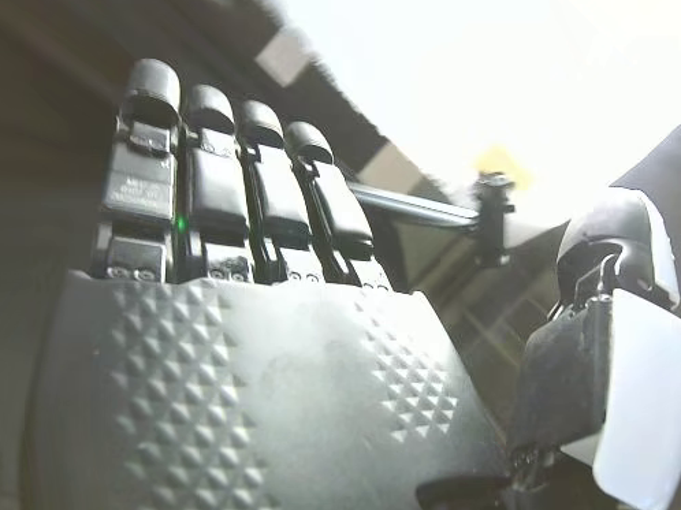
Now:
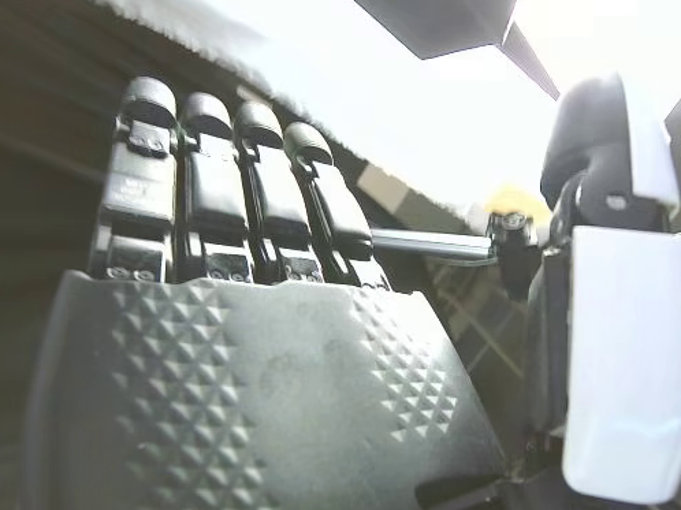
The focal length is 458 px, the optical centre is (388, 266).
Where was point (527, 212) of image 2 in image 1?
[511, 176]
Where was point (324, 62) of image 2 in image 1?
[338, 7]
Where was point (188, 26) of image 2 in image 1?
out of view
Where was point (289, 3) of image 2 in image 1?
out of view
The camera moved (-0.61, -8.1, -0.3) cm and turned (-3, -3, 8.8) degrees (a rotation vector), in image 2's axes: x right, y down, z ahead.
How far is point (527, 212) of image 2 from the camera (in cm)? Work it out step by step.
In image 1: (511, 176)
Lens distortion: small
Without the rotation = (511, 176) rotated by (3, 3, -8.8) degrees = (521, 129)
Shift in y = 129 - 212 = -83 px
Pixels from centre = 129 - 266 = -137 px
Depth = (focal length · move down - pixels from centre · move ahead) / shift = (458 · (-8.1) - (-137) · (-0.3)) / (-83) = (-3709.8 - 41.1) / (-83) = -3750.9 / (-83) = 45.2 cm
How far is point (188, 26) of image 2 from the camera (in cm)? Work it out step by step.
In image 1: out of view, so can't triangulate
Depth by eye ≈ 42.9 cm
